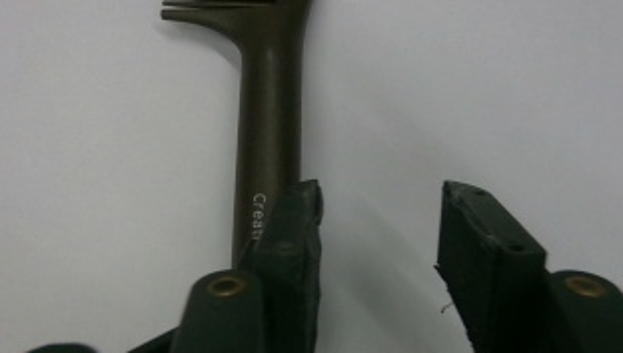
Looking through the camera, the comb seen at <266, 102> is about 12.9 cm away.
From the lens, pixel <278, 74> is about 13.1 cm away.
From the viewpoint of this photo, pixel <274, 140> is 12.5 cm away.
